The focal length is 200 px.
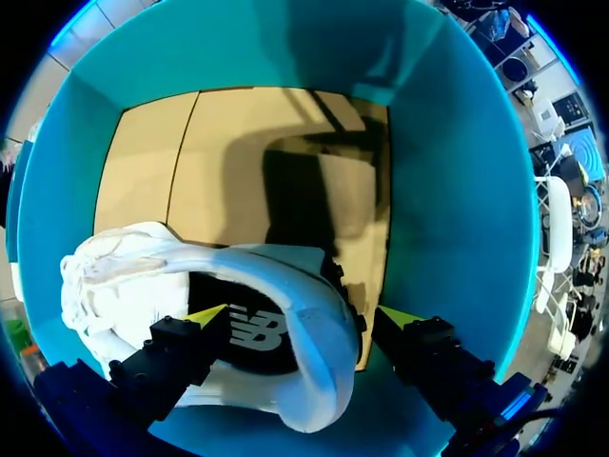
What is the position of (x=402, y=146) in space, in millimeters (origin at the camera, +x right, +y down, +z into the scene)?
(89, -78, 152)

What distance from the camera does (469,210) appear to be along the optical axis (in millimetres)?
77

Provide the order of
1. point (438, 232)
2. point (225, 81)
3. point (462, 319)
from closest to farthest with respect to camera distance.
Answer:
point (462, 319) → point (438, 232) → point (225, 81)

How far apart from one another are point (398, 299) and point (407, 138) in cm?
13.5

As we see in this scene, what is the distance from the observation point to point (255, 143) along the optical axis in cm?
17.0

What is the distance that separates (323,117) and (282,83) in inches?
2.36

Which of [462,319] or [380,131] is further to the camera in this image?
[380,131]

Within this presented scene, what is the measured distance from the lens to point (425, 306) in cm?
10.5

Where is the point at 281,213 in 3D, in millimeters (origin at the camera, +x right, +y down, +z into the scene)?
(-18, -16, 168)

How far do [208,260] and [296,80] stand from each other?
0.189 metres

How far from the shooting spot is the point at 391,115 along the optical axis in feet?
0.561

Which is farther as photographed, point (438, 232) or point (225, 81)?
point (225, 81)

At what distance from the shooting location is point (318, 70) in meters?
0.145

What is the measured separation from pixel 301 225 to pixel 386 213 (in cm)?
7.9

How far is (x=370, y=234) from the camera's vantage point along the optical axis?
17.0 centimetres

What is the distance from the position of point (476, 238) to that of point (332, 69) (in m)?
0.179

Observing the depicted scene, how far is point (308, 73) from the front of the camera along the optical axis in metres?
0.150

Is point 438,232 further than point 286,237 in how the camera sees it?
No

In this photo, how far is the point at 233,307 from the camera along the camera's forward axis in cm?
12.4

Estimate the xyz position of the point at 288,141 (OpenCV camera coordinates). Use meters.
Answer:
(-0.013, -0.084, 0.172)

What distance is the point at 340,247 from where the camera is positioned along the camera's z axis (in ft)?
0.552

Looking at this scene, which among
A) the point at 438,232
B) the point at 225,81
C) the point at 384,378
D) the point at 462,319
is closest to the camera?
the point at 462,319

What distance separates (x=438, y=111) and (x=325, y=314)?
0.470 feet
